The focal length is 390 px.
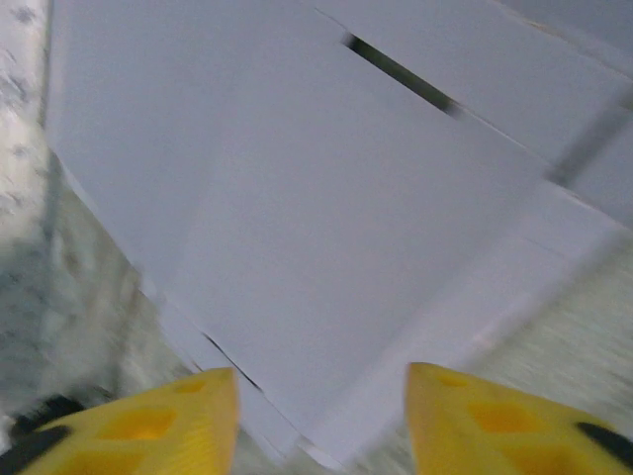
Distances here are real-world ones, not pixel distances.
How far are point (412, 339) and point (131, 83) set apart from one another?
9.01 inches

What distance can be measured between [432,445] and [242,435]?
254 mm

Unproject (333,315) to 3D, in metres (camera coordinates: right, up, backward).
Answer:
(0.009, -0.041, -0.208)

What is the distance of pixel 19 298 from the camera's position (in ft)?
1.481

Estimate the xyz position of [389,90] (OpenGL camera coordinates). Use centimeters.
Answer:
(2.9, 6.0, -15.7)

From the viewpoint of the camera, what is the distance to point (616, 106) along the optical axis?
11.9 centimetres

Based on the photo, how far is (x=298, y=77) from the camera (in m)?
0.178

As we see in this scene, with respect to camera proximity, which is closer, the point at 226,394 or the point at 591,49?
the point at 226,394

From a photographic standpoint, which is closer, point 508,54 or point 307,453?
point 508,54

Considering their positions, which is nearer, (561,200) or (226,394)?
(226,394)

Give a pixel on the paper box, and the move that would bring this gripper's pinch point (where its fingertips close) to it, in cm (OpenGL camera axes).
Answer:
[326, 198], offset (0.3, 5.5, -9.5)

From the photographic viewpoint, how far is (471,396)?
0.073m

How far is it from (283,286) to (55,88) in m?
0.242

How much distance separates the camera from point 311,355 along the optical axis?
225 millimetres

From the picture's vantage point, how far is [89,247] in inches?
13.41

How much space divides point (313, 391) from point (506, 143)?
6.85 inches

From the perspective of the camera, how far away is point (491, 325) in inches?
6.36

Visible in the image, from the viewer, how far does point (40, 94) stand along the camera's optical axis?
306mm
